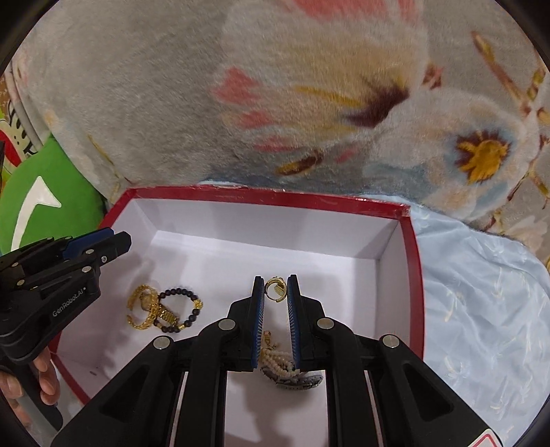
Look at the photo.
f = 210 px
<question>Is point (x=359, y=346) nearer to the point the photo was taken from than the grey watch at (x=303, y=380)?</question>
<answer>yes</answer>
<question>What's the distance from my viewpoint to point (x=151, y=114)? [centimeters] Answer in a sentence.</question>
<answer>Relative to the camera, point (x=151, y=114) sits at a depth of 18.0 centimeters.</answer>
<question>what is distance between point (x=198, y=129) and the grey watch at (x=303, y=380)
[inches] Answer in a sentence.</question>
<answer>In the real scene, point (x=198, y=129) and the grey watch at (x=303, y=380) are separated by 10.5 inches, point to point.</answer>
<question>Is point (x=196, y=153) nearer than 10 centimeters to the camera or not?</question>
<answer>no</answer>
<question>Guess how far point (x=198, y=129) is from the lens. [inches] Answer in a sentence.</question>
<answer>The camera is separated from point (x=198, y=129) by 7.8 inches.</answer>
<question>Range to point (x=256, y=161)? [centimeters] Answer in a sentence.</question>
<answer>Seen from the camera, point (x=256, y=161) lies at a depth of 22.3 centimeters.</answer>
